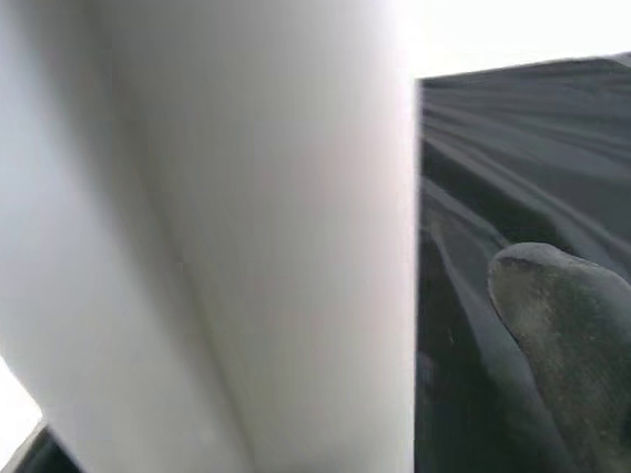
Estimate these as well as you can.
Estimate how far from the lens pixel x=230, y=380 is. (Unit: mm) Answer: It's about 65 millimeters away.
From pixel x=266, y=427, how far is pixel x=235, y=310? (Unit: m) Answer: Roughly 0.022 meters in a straight line.
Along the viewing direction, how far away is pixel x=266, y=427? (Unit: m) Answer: 0.069 meters from the camera.
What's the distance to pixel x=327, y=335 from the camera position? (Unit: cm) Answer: Somewhere near 6.3 centimeters.
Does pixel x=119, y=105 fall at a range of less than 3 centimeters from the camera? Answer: no
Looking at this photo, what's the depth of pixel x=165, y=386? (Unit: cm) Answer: Maybe 6.4 centimeters.
